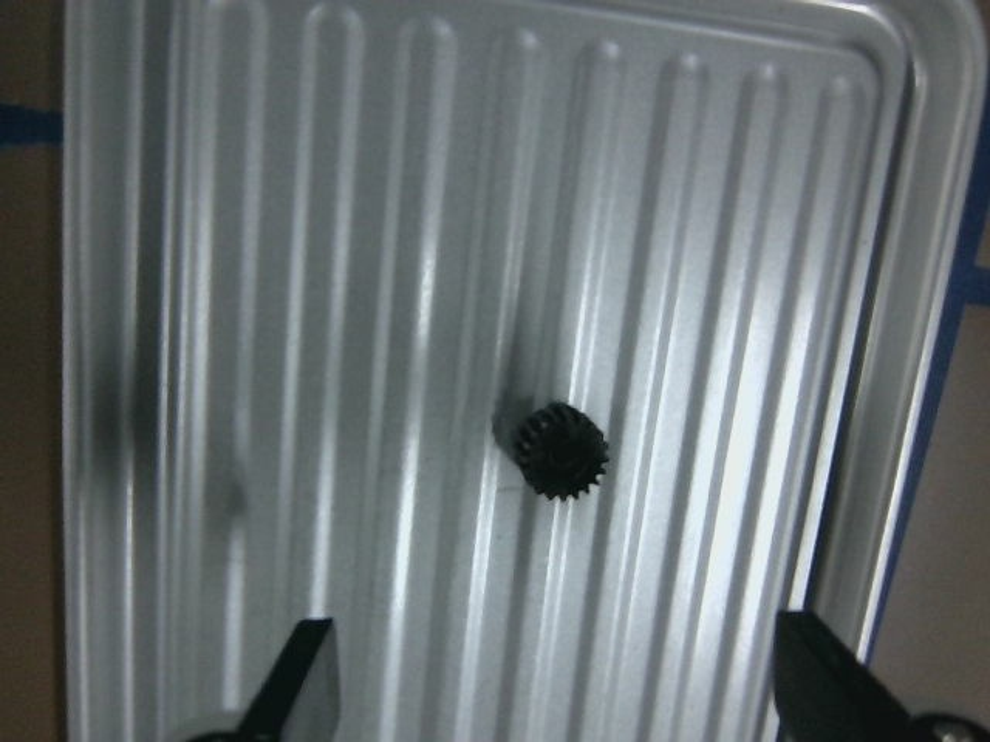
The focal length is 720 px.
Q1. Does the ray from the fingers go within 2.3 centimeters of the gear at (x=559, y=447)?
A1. no

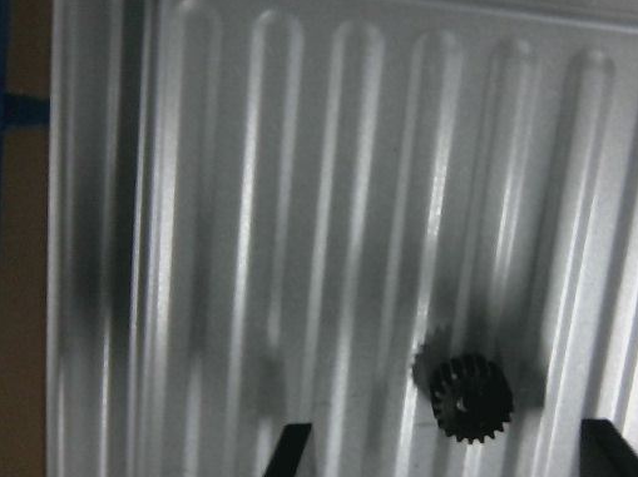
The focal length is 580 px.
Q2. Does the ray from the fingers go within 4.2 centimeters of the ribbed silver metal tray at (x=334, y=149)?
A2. no

